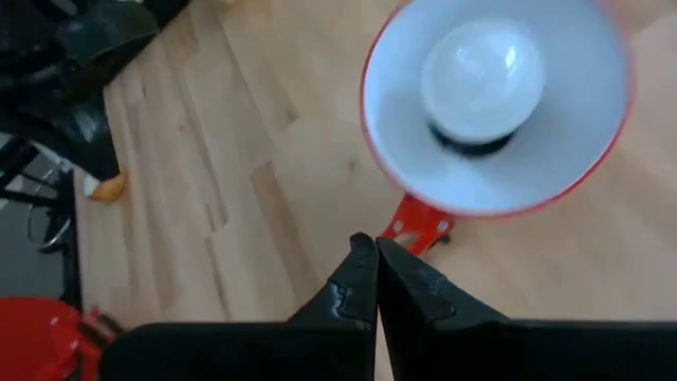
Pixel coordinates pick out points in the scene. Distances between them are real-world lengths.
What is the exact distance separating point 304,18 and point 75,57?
0.932ft

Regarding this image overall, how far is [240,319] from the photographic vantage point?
0.35 meters

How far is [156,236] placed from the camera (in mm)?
438

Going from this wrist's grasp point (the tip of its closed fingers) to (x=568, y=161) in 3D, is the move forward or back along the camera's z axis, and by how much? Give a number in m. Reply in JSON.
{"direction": "forward", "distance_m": 0.034}

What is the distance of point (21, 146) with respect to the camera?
65.6cm

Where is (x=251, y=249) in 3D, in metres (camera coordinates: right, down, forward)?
(-0.100, 0.059, 0.365)

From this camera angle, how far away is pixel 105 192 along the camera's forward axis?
478 mm

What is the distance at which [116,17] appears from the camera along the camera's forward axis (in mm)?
200

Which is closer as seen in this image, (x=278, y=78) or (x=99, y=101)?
(x=99, y=101)

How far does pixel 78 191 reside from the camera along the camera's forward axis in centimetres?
55.3

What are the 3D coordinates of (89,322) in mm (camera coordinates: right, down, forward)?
(-279, 140, 368)

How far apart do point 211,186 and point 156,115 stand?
7.40 inches

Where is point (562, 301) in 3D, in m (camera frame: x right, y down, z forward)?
(0.150, 0.074, 0.234)

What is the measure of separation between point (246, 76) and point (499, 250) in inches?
14.33

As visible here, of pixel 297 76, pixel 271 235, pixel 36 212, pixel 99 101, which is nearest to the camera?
pixel 99 101

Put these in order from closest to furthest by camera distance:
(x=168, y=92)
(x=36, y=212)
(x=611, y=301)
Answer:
(x=611, y=301) < (x=168, y=92) < (x=36, y=212)

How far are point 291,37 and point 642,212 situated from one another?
39.3 cm

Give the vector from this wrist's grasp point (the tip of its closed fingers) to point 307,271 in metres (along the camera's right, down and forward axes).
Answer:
(-0.047, 0.056, 0.219)

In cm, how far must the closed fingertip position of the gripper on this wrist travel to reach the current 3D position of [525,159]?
9.1

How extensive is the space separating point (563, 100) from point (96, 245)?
583mm

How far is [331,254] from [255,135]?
179 millimetres

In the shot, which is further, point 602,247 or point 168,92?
point 168,92

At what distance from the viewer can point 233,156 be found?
0.41 metres

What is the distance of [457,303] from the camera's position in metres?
0.06

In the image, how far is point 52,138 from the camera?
0.802 ft

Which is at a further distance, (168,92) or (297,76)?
(168,92)

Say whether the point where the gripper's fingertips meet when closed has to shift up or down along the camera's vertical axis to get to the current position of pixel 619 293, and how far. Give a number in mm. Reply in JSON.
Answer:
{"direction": "down", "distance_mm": 47}
